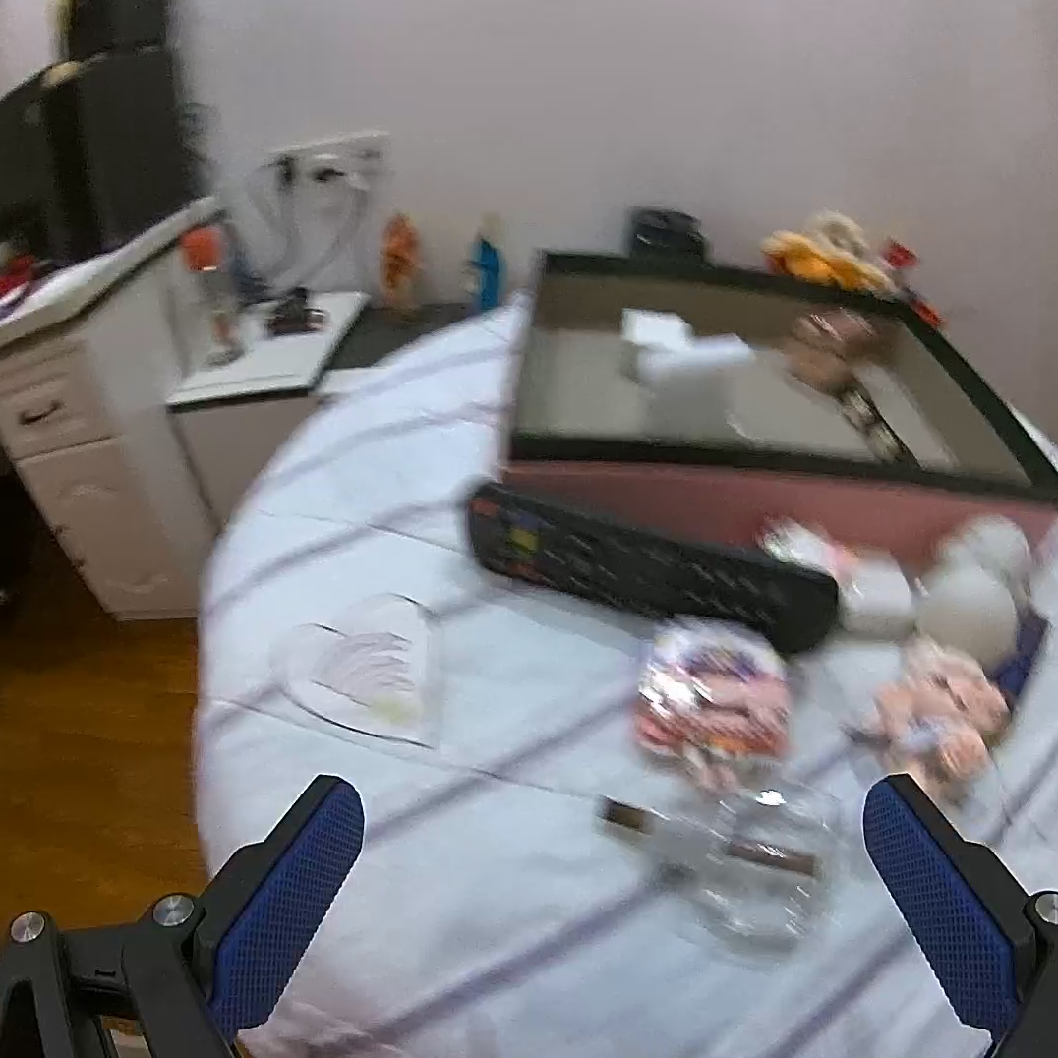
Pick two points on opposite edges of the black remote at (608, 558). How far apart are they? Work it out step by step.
Real span ≈ 14.6 cm
Edges: (467, 520), (836, 620)
Span in pixels = √((836 - 467)² + (620 - 520)²) = 382 px
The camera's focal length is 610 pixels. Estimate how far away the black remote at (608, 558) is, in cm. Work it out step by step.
Depth = focal length × real span / span in pixels = 610 × 14.6 / 382 = 23.3 cm
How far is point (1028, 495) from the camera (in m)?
0.239
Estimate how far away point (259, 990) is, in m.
0.062
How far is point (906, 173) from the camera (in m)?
0.922
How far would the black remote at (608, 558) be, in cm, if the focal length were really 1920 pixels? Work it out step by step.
Depth = focal length × real span / span in pixels = 1920 × 14.6 / 382 = 73.4 cm
